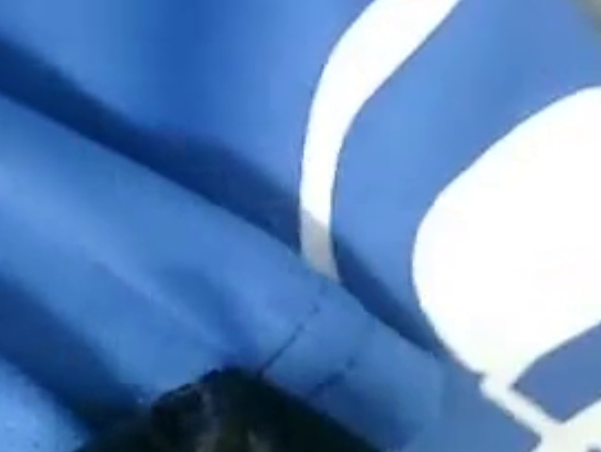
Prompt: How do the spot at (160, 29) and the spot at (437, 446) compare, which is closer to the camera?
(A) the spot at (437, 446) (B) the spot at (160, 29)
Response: (B) the spot at (160, 29)

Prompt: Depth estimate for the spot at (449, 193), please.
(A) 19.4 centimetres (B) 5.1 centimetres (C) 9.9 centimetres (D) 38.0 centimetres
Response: (C) 9.9 centimetres

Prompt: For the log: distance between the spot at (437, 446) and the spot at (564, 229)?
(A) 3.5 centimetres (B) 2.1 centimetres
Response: (A) 3.5 centimetres

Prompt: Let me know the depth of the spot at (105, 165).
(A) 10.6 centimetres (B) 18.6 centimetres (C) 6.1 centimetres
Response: (A) 10.6 centimetres

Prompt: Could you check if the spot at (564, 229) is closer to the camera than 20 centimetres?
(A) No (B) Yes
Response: (B) Yes

